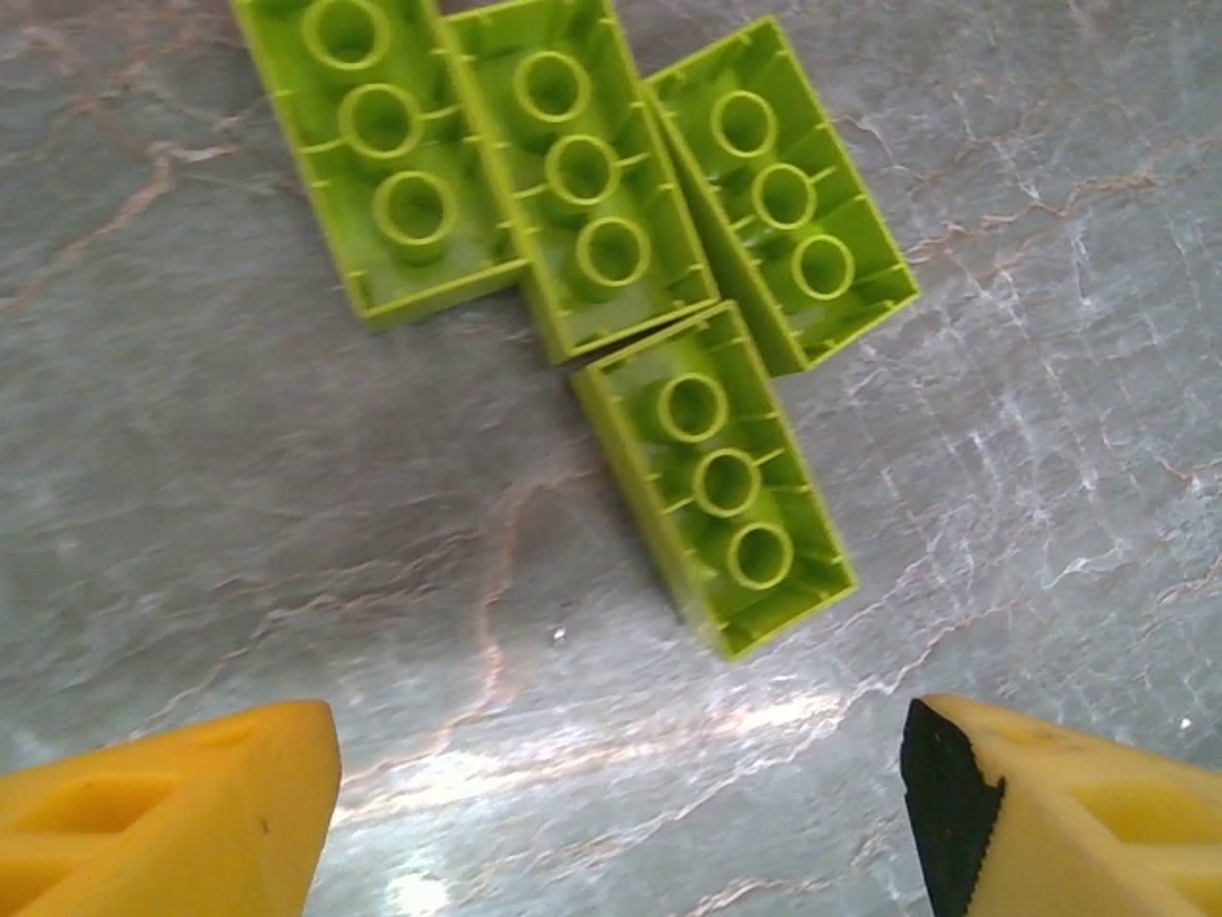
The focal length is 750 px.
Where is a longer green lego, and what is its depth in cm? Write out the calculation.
Location: (680, 405)
Opposite edges: (638, 522), (797, 447)
Apparent size = √((797 - 638)² + (522 - 447)²) = 176 px
Real size ≈ 3.5 cm
Distance from the camera = focal length × real size / apparent size = 750 × 3.5 / 176 = 14.9 cm
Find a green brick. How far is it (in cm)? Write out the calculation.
Location: (388, 148)
Opposite edges: (300, 171), (467, 105)
Apparent size = √((467 - 300)² + (171 - 105)²) = 180 px
Real size ≈ 3.1 cm
Distance from the camera = focal length × real size / apparent size = 750 × 3.1 / 180 = 12.9 cm
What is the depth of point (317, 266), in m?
0.15
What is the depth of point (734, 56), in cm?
14.7
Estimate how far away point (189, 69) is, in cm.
14.3
